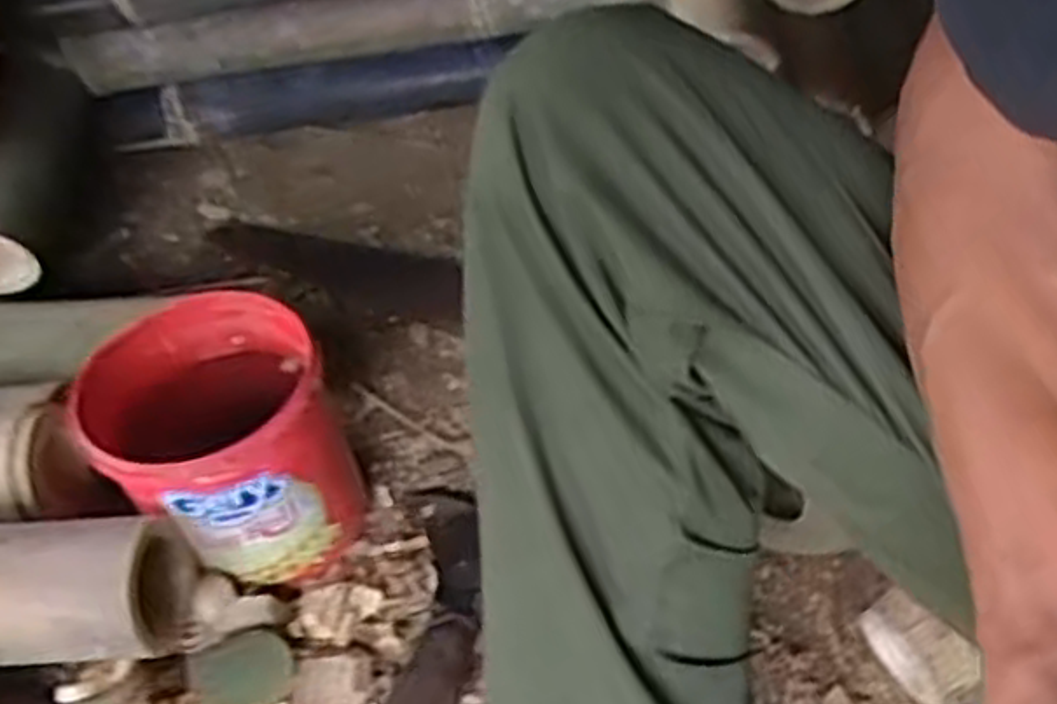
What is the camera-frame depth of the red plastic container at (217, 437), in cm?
74.4
